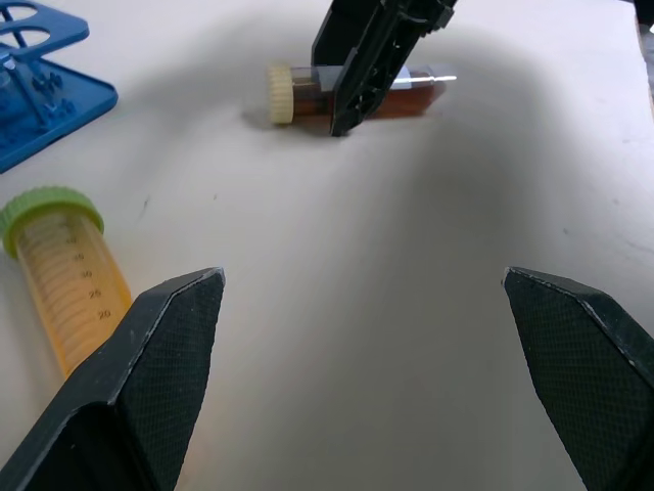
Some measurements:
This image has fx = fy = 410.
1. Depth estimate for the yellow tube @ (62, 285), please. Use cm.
13.7 centimeters
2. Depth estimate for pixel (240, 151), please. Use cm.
22.0 centimeters
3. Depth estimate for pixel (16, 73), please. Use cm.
19.0 centimeters
